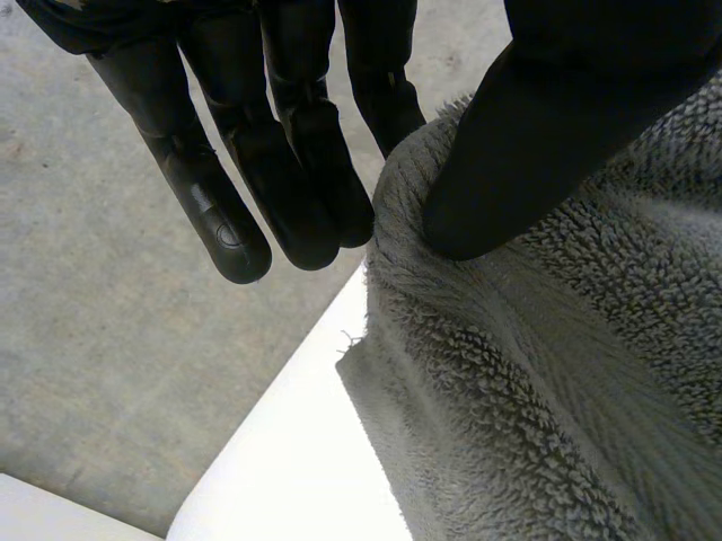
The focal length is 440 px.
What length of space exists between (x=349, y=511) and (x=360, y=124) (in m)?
0.480

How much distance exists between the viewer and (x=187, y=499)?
0.598 m

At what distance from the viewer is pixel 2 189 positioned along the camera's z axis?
0.486 metres

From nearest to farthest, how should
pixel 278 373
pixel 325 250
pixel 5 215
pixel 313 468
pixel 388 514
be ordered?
pixel 325 250
pixel 388 514
pixel 313 468
pixel 5 215
pixel 278 373

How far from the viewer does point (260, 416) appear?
0.577 meters

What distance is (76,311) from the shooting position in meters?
0.528

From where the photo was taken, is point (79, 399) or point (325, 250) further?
point (79, 399)

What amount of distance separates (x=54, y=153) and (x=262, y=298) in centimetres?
29.2

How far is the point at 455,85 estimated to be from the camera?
65.2 cm

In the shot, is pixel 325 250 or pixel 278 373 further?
pixel 278 373

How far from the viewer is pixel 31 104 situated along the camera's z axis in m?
0.484

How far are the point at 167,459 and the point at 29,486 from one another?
0.150 metres

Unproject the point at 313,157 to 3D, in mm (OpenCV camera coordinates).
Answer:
(-15, -36, 134)

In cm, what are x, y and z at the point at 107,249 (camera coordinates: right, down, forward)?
(-30.6, -3.0, 53.0)

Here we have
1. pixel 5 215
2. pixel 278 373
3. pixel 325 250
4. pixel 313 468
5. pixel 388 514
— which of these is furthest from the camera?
pixel 278 373

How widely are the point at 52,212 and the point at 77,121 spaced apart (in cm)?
10.9

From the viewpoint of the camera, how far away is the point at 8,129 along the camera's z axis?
48.0cm

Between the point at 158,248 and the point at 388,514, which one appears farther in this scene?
the point at 158,248

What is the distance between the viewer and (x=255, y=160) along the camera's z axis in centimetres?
12.5

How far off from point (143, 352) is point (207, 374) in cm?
8.4

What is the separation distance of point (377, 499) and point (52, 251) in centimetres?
46.1

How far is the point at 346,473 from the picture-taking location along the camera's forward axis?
1.160ft

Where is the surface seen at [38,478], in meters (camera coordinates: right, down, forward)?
(-0.397, 0.251, 0.539)
